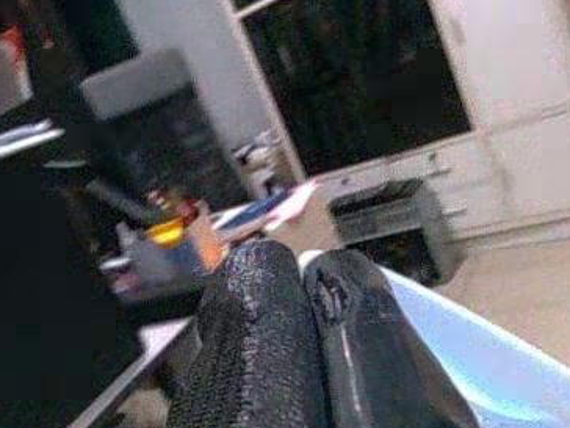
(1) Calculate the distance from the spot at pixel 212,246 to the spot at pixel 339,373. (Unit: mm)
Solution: 1142 millimeters
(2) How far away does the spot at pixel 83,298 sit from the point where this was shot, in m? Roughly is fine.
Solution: 0.88 meters
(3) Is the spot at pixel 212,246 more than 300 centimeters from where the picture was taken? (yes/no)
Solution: no
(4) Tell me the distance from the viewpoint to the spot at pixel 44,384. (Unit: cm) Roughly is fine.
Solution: 80 centimeters
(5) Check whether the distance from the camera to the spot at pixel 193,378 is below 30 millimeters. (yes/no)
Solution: no
